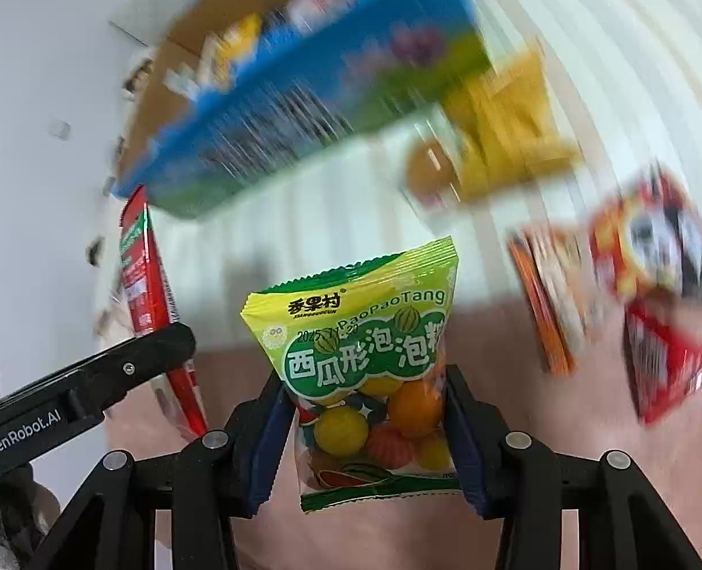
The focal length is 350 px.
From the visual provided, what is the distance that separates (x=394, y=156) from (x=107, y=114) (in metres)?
1.471

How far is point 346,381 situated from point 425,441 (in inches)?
1.22

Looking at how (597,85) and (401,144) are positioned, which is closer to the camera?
(597,85)

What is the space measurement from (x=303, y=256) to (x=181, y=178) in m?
0.152

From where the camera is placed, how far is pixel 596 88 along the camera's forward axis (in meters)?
0.150

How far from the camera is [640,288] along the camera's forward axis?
13.7 centimetres

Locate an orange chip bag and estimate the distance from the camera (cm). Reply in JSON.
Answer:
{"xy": [625, 259], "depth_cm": 14.3}

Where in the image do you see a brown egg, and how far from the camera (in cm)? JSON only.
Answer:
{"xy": [430, 172], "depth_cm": 22.2}

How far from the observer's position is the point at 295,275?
27.2 centimetres

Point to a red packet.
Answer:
(665,368)

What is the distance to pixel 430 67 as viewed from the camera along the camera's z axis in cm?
20.1

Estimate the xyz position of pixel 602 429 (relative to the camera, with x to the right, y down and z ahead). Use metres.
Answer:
(0.140, 0.082, 0.148)

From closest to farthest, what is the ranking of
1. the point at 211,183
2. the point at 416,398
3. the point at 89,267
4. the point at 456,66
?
1. the point at 416,398
2. the point at 456,66
3. the point at 211,183
4. the point at 89,267

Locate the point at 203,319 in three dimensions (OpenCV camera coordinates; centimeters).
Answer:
(-14.5, 3.4, 32.5)

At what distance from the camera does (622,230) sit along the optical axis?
144 mm

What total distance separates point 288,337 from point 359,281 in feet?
0.078

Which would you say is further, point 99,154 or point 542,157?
point 99,154

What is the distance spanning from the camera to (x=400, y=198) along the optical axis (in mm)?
234

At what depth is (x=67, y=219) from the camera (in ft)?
2.947

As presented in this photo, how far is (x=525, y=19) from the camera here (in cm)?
17.5
